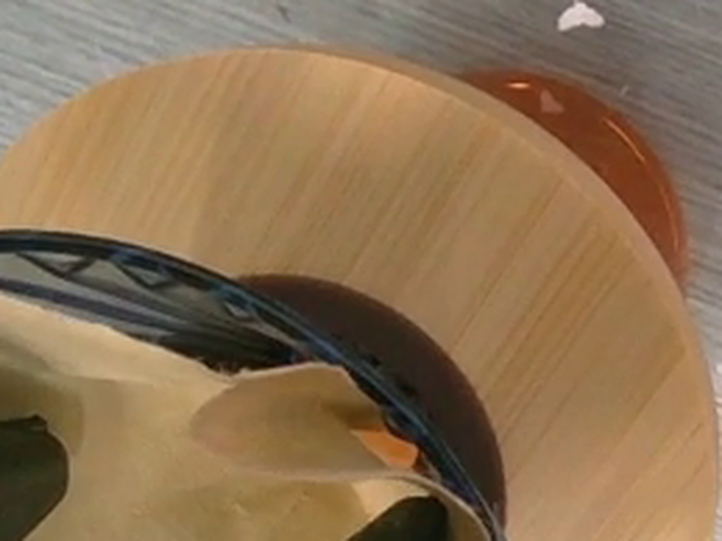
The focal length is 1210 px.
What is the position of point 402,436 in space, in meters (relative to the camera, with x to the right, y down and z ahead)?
(0.004, 0.017, 0.124)

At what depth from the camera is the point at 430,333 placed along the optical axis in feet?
0.543

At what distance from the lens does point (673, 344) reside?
0.155m

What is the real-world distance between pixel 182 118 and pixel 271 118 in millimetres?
12

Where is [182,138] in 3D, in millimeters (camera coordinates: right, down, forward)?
(-22, -17, 171)

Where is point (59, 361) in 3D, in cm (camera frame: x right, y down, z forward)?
(-3.2, 1.0, 14.2)

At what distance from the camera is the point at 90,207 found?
0.178m

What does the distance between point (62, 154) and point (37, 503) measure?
48 mm

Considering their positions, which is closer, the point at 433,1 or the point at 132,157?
the point at 132,157

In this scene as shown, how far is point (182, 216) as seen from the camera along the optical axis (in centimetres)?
17.4

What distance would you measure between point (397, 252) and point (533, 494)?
0.038 m

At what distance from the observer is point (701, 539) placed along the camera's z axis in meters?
0.161

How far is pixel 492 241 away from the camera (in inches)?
6.28

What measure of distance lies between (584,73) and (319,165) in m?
0.141

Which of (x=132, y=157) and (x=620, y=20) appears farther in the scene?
(x=620, y=20)

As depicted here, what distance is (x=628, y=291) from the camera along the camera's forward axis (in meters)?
0.155

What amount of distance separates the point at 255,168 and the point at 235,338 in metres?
0.048

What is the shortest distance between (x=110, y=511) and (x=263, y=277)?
0.036 m

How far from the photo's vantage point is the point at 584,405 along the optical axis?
0.161 m

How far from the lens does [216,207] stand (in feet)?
0.564

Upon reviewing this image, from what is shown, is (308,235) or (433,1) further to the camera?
(433,1)
